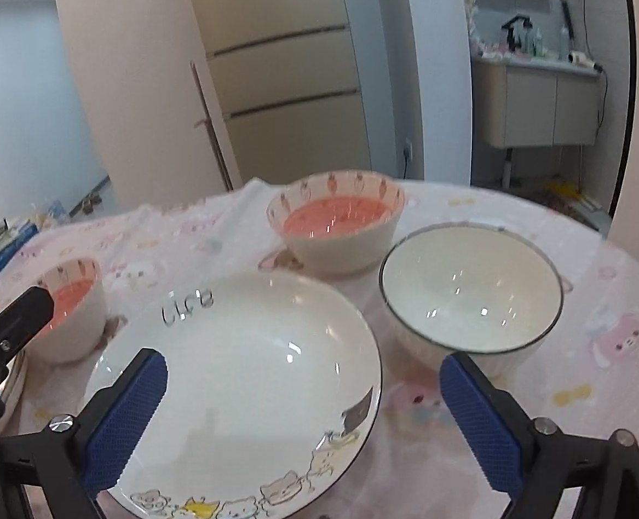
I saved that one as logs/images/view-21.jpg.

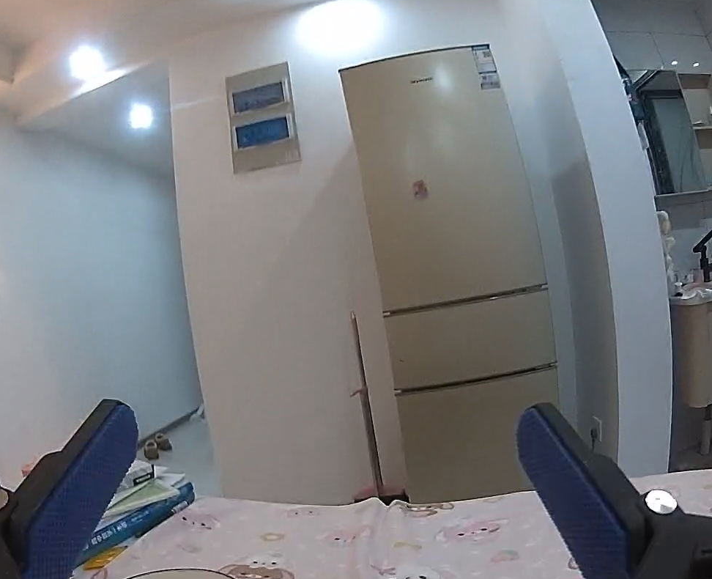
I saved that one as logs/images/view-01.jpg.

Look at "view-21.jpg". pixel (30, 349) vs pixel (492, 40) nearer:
pixel (30, 349)
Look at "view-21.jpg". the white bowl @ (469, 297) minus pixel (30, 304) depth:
11 cm
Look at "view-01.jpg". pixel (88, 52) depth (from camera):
184 cm
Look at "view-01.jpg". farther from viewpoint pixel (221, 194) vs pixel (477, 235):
pixel (221, 194)
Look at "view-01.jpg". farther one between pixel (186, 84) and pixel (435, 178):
pixel (186, 84)
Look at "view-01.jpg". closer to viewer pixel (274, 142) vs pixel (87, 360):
pixel (274, 142)
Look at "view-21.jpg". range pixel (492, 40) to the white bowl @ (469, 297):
186 cm
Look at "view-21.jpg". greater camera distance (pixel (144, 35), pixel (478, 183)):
pixel (478, 183)
